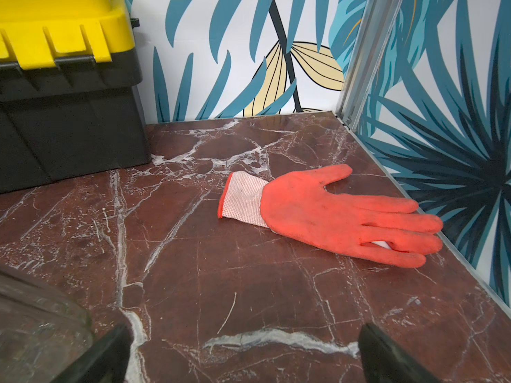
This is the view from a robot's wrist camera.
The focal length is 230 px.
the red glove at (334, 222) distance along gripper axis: 15.0 cm
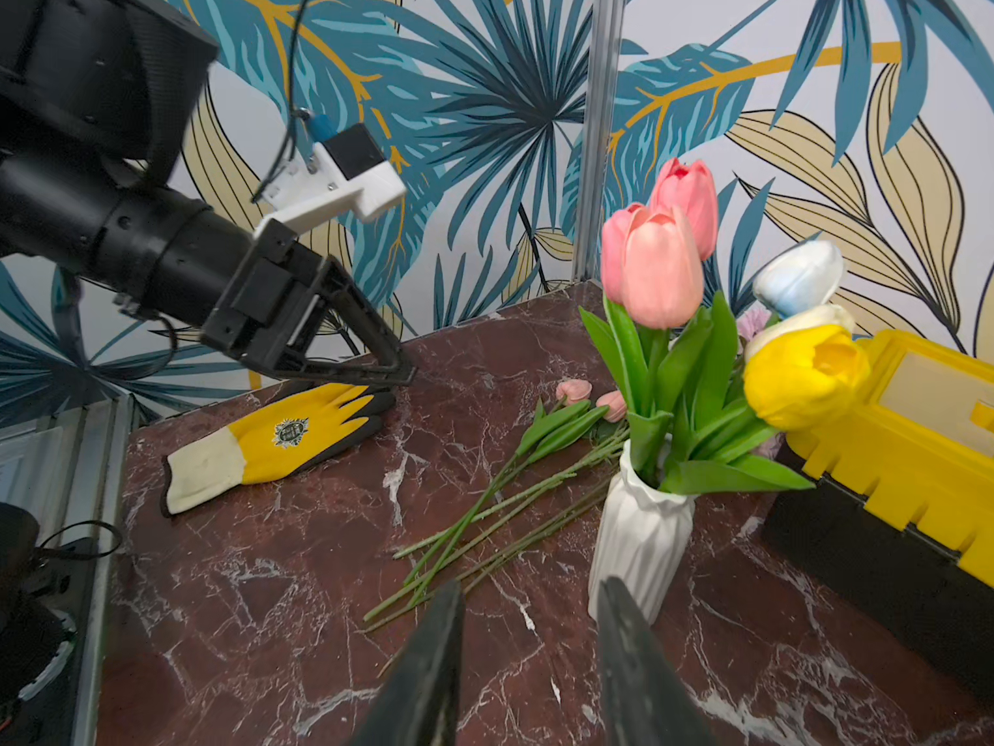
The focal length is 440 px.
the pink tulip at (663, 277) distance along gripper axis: 10.4 cm
